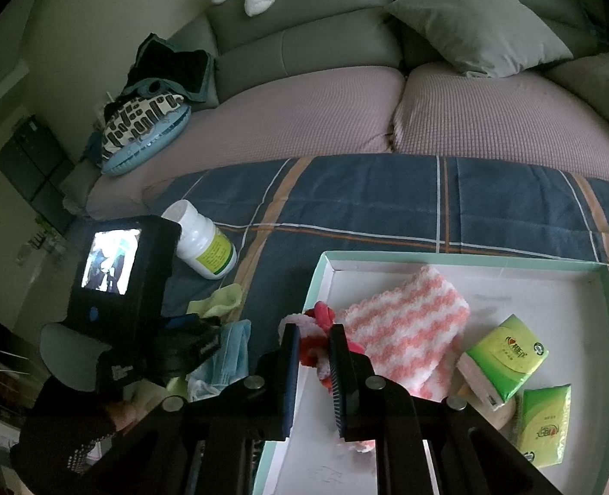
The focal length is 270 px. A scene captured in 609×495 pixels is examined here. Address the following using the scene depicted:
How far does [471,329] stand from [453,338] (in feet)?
0.085

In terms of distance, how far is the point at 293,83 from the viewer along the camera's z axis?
2.447 feet

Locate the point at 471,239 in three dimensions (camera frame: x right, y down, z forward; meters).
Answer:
(0.167, -0.010, 0.228)

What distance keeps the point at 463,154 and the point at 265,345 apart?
1.223 feet

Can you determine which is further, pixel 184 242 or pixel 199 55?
pixel 199 55

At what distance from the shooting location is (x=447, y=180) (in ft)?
0.937

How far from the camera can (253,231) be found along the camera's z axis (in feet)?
1.130

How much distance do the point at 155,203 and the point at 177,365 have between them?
50.5 centimetres

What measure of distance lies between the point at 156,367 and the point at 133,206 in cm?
93.1

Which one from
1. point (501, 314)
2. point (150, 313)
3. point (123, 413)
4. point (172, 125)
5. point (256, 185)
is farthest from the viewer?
point (172, 125)

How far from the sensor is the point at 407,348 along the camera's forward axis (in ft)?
0.547

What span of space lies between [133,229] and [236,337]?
0.142 m

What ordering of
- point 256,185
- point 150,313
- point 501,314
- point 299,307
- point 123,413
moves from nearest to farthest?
point 123,413, point 150,313, point 501,314, point 299,307, point 256,185

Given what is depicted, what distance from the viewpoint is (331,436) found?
0.171 meters

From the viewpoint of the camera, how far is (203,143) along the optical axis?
2.220ft

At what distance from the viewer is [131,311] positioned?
0.398 feet

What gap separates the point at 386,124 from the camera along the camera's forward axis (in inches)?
18.69

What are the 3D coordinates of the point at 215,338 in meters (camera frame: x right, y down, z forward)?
(-0.064, 0.064, 0.175)

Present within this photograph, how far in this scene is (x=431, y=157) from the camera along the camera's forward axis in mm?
322

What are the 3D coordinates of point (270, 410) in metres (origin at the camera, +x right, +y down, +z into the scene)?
(-0.010, 0.046, 0.064)

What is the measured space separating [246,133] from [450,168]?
1.567ft

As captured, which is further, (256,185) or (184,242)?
(256,185)

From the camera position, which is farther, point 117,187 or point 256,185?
point 117,187
